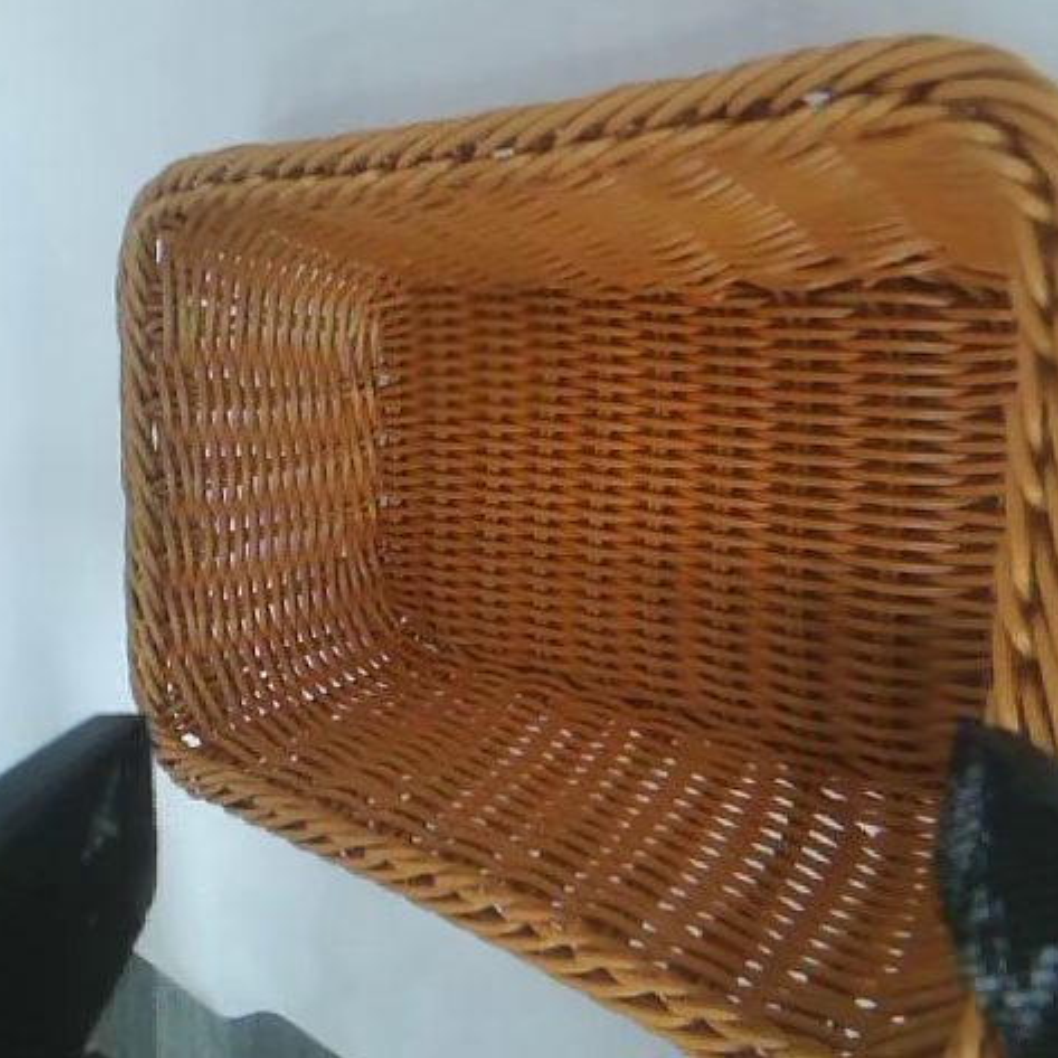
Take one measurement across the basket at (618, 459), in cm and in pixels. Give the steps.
Actual size ~ 18.9 cm
Opposite edges: (619, 89), (630, 1015)
Size in pixels = sqrt((630 - 619)**2 + (1015 - 89)**2) = 926 px
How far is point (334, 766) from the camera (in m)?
0.33
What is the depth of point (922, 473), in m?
0.27
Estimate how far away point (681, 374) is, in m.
0.31
